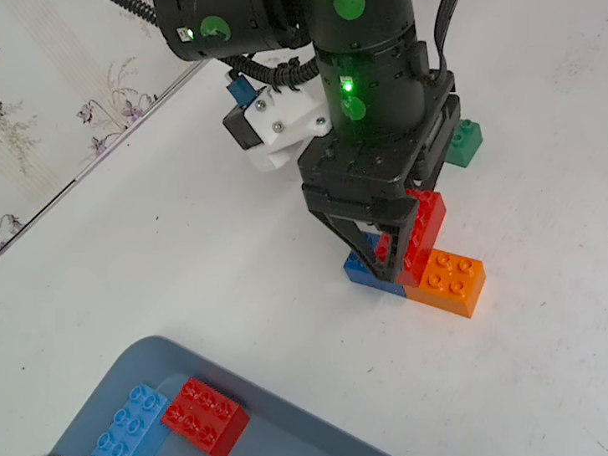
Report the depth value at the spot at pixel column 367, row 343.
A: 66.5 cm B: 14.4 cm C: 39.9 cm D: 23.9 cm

C

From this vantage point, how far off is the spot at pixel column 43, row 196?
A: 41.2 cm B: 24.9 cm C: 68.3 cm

C

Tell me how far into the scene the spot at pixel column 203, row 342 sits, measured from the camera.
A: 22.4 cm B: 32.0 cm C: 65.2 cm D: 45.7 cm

D

